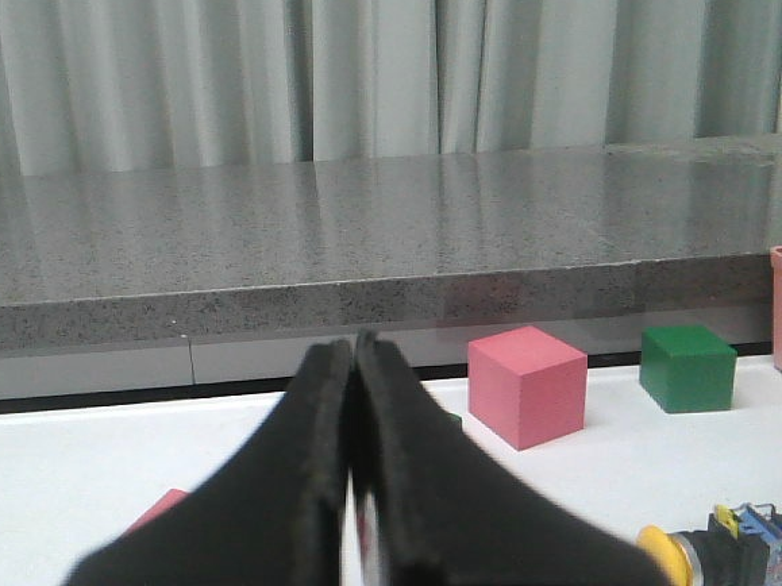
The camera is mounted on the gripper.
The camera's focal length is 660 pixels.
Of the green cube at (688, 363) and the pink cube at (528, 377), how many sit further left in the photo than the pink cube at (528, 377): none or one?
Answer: none
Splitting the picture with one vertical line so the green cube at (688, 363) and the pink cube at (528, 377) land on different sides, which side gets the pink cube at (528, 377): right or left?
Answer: left
